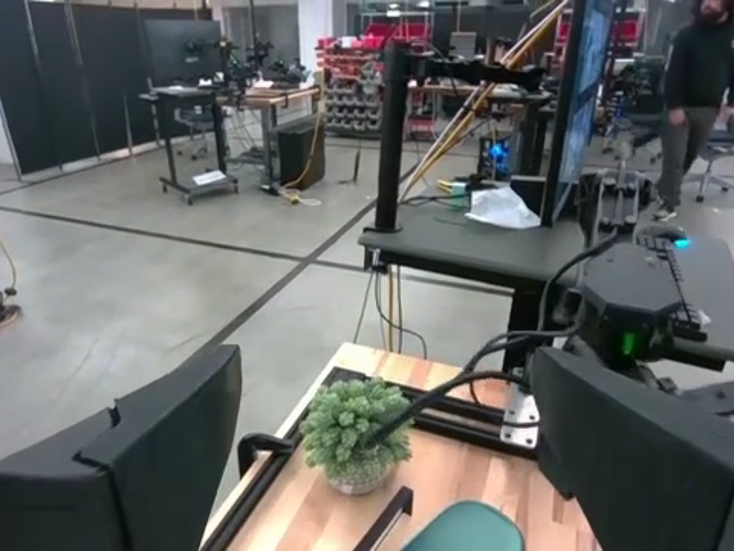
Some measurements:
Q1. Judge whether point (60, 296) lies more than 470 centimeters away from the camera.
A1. no

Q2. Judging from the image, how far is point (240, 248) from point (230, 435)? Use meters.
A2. 3.49 meters

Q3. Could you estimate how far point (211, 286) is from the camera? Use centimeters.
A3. 296 centimeters

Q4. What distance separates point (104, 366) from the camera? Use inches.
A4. 88 inches

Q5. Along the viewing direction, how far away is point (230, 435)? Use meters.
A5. 0.10 meters

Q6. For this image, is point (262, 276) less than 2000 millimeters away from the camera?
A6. no

